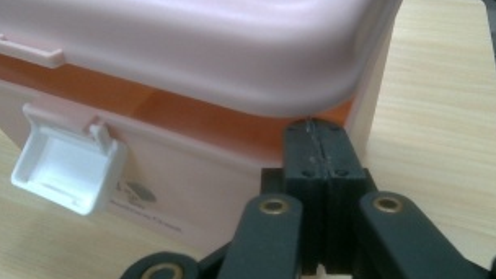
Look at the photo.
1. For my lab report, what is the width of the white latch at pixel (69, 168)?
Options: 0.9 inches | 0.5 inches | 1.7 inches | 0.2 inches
1.7 inches
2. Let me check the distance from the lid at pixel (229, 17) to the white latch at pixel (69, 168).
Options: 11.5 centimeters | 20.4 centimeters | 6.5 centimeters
11.5 centimeters
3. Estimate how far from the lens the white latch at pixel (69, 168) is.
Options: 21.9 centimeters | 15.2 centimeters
15.2 centimeters
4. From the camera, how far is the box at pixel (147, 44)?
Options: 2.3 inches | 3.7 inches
3.7 inches
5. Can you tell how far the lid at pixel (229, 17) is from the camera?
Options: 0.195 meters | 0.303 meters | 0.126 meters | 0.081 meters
0.081 meters
